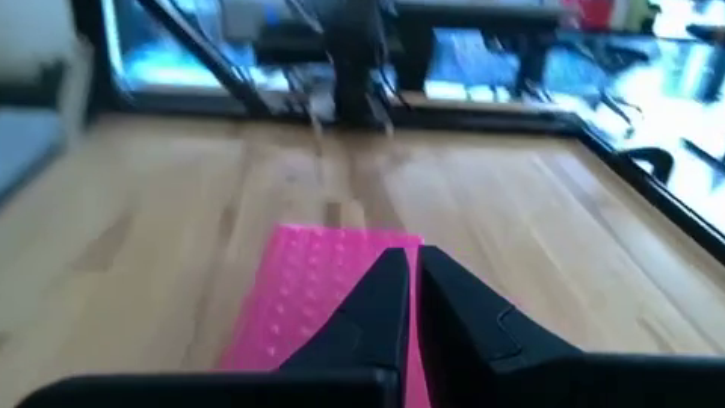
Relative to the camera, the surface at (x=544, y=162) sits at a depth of 688 millimetres.
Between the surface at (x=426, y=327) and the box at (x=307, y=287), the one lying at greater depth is the box at (x=307, y=287).
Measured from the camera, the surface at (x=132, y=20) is 686 millimetres away.
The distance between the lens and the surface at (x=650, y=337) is 402 millimetres.
